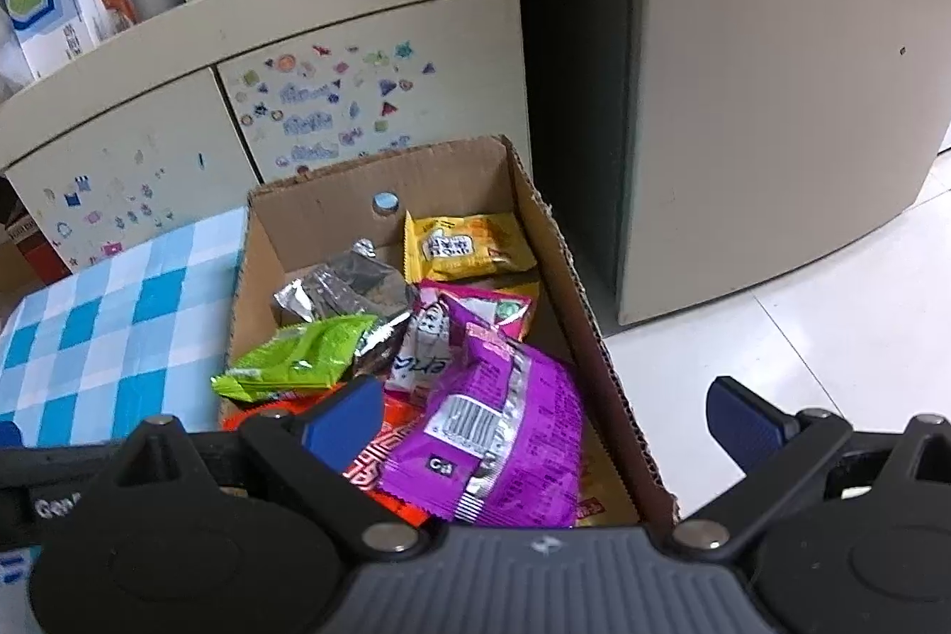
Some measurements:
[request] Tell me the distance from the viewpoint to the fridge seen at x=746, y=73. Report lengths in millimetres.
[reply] 425 mm
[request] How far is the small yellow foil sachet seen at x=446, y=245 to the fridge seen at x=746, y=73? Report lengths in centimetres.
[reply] 30.0 cm
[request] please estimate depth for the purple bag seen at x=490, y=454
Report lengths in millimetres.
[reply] 202 mm
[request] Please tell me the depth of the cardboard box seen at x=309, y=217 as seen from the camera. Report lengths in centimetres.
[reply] 34.8 cm
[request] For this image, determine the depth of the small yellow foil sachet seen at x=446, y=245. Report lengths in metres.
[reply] 0.345 m
